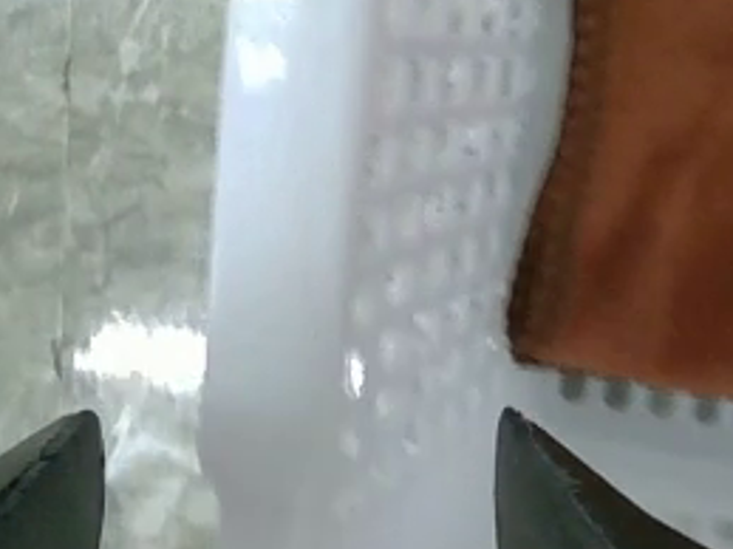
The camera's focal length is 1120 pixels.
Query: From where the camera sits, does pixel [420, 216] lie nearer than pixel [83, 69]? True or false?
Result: True
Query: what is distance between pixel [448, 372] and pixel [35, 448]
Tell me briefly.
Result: 0.090 metres
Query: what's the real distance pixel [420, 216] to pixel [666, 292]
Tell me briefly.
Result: Close to 0.071 metres.
